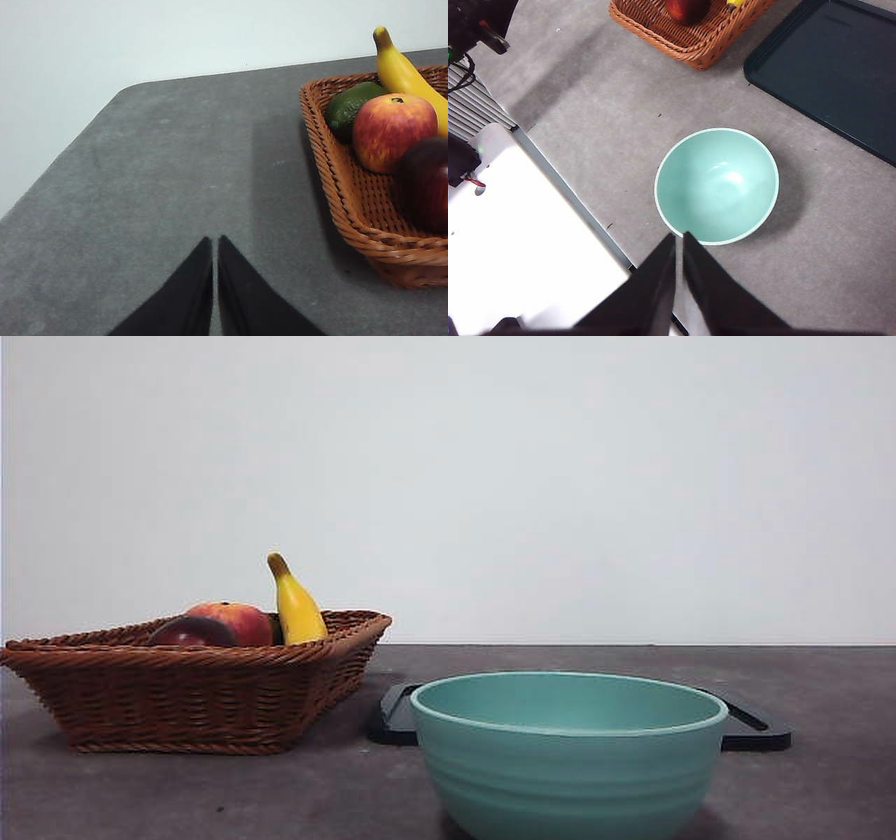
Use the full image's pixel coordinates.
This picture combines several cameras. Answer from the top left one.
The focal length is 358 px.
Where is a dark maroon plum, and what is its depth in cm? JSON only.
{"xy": [433, 184], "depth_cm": 24.8}
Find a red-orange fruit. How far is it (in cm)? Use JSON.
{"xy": [392, 131], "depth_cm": 30.7}
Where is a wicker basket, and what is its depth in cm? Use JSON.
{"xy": [344, 199], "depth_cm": 23.9}
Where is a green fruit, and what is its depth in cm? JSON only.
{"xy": [354, 107], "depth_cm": 37.0}
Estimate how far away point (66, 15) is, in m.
0.70
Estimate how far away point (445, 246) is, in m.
0.20
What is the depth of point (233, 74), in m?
0.72
